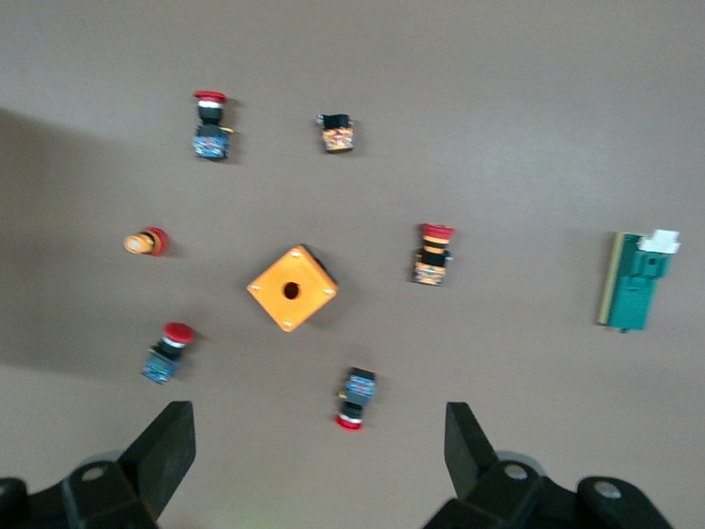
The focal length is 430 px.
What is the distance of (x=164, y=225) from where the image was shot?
564 mm

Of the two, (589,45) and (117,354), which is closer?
(589,45)

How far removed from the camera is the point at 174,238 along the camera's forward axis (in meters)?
0.566

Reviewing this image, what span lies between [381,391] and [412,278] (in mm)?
165

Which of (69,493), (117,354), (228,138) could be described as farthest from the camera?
(117,354)

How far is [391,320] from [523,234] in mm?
204

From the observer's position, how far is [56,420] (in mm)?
616

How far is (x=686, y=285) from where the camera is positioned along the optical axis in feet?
1.810

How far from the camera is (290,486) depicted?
2.033ft

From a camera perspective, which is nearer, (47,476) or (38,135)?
(38,135)

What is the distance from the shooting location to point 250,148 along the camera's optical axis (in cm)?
54.4

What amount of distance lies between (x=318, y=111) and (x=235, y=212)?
167 millimetres

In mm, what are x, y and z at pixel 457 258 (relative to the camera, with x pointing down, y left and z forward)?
(-14, -133, 556)

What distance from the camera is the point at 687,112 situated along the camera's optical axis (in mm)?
518

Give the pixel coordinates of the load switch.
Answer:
(638,284)

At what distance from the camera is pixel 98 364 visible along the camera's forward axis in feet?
1.966

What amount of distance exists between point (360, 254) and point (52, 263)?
0.422 metres

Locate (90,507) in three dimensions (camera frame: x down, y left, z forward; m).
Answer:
(0.051, 0.056, 0.090)
